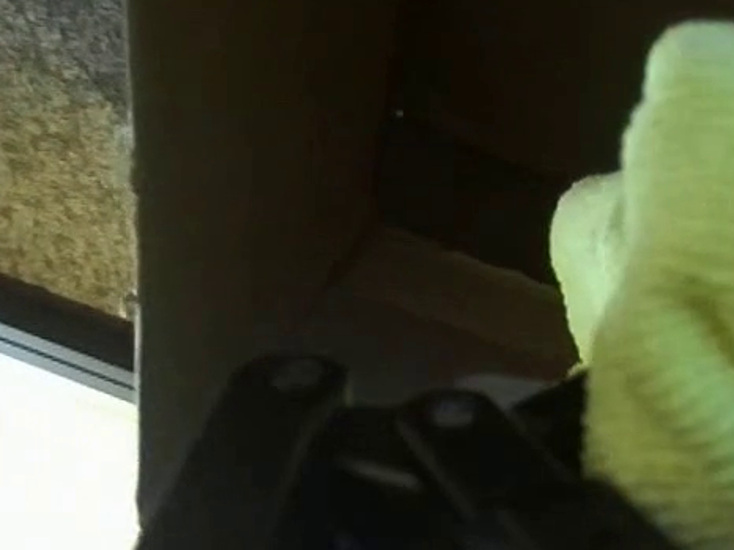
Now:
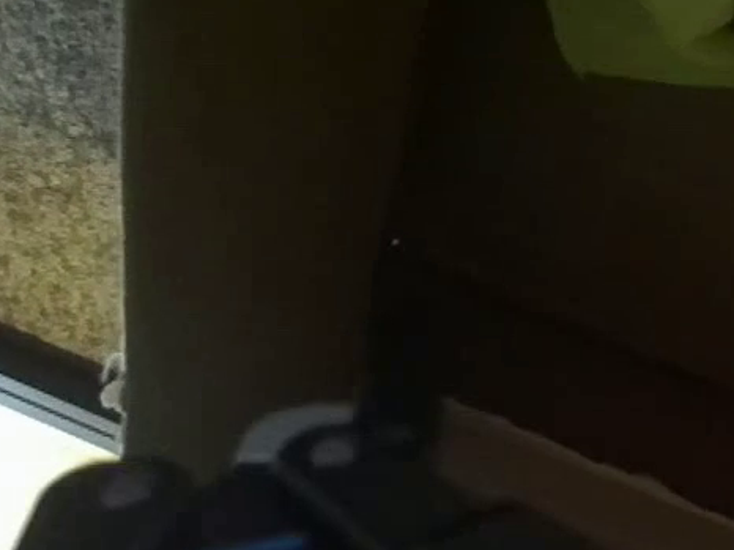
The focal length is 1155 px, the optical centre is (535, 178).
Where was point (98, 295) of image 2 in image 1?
[102, 243]
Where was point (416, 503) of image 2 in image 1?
on the gripper
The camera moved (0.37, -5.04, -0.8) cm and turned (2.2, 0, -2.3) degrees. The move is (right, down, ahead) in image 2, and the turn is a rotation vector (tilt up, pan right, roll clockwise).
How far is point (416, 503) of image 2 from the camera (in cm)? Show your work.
Same point in image 1: it moves with the camera, so can't triangulate
Depth by eye ≈ 10.5 cm
